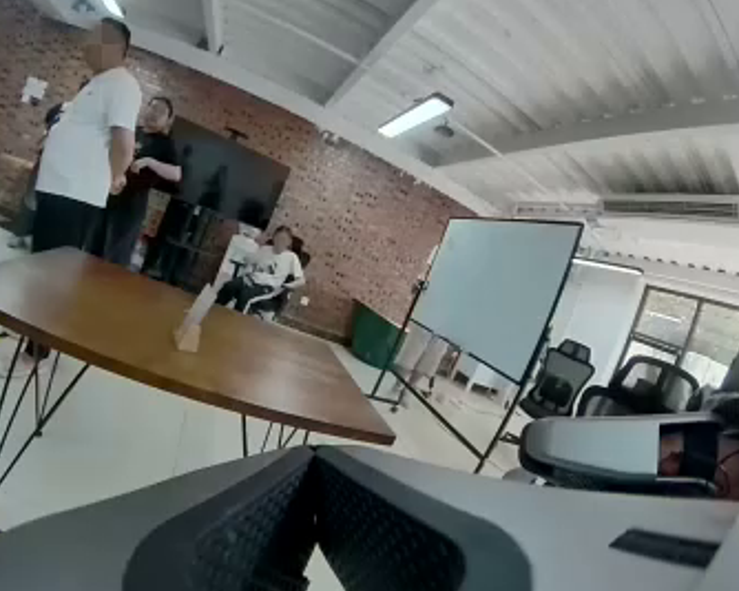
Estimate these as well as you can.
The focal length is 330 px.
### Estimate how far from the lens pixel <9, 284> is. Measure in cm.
Around 46.4 centimetres.

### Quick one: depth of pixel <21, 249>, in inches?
That's 78.5 inches.

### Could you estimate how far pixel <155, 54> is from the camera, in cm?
It's about 279.5 centimetres away.

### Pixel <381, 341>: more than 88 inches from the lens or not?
yes

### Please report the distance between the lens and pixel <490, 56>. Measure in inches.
Approximately 88.0 inches.

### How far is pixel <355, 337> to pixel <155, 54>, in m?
Close to 4.212 metres.

